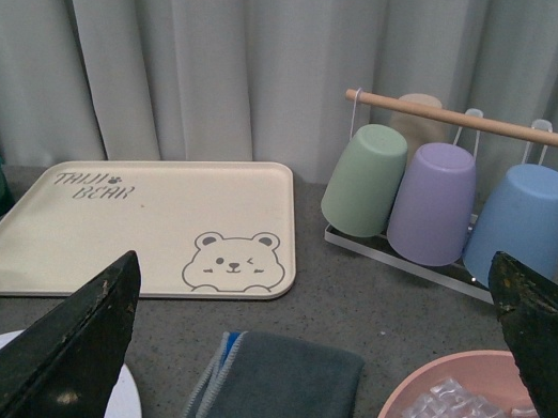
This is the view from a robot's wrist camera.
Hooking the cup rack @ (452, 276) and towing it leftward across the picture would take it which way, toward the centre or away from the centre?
toward the centre
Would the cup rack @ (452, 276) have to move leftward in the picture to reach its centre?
yes
